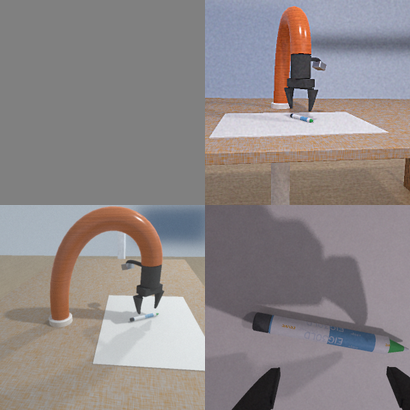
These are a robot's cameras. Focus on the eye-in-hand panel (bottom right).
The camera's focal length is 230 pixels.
> Is the marker higher or lower than the gripper's aim point in the wrist camera, and by what distance?
Up 1.5 centimeters
> Looking at the image, how far left or right of the fingertips is the marker?
Left 0.6 centimeters
> Robot, how far forward along the gripper's axis is the marker from your fingertips?
2.4 centimeters
